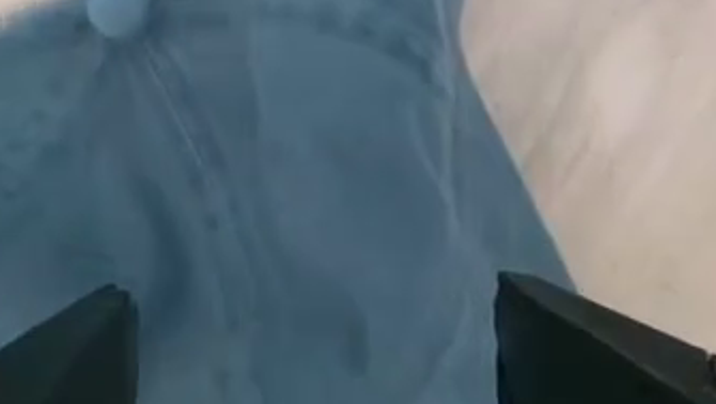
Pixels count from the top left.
From the camera, how far is the blue hat at (199, 231) (inches)? Tell me briefly.
About 5.8in from the camera.
I'd like to know which is nearer the camera: the surface at (432, 300) or the surface at (518, 75). Answer in a sentence.
The surface at (432, 300) is nearer.
Let me check the distance from the surface at (381, 112) to the surface at (447, 268). I need it in inches. Answer in a sentence.
That's roughly 1.5in.
